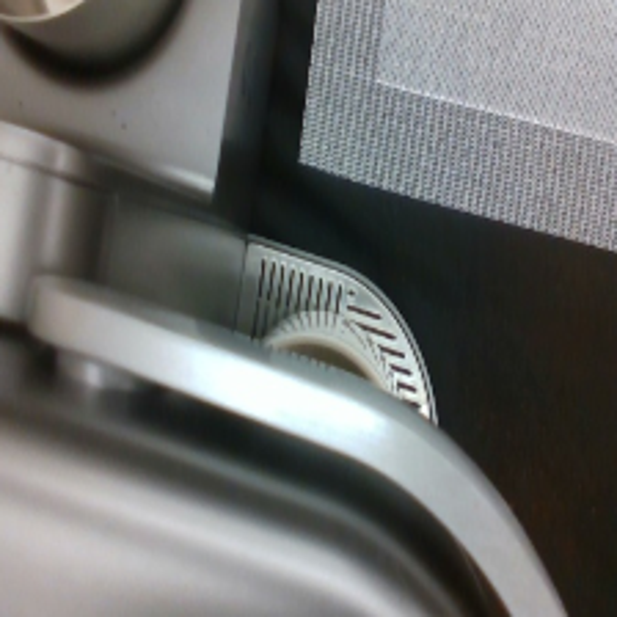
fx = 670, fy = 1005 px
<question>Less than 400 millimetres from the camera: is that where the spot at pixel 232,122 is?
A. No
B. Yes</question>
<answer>B</answer>
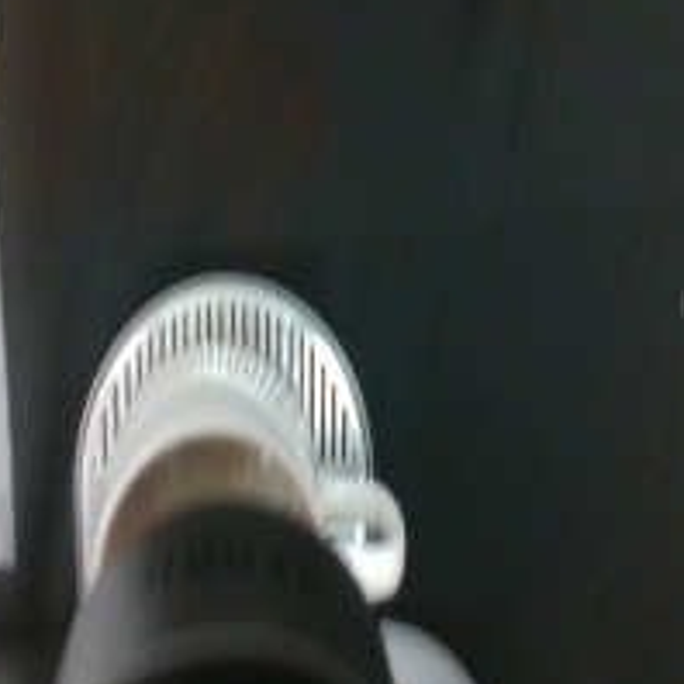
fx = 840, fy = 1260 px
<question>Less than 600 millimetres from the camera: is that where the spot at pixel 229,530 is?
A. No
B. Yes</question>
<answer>B</answer>
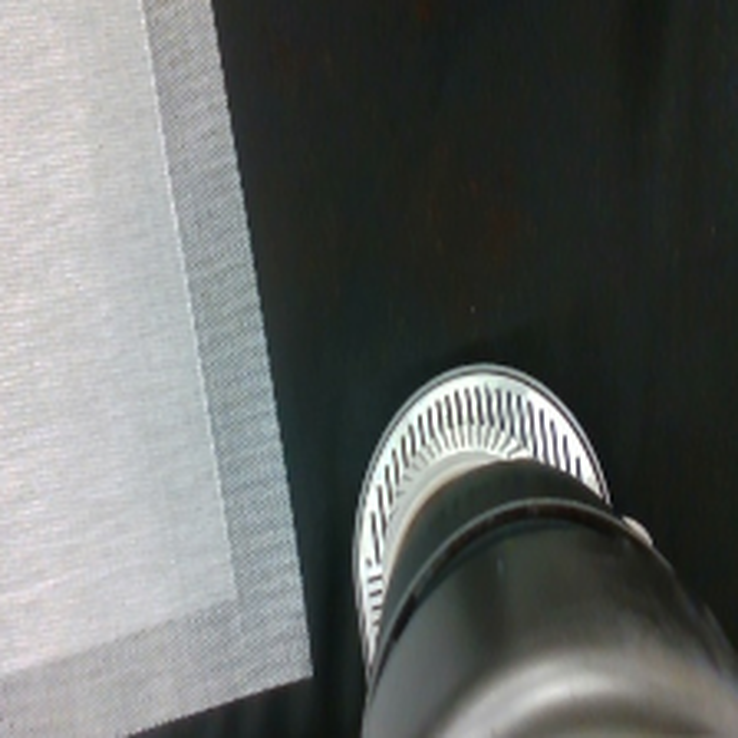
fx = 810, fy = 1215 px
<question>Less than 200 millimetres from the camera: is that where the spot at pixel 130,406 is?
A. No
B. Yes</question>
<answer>A</answer>
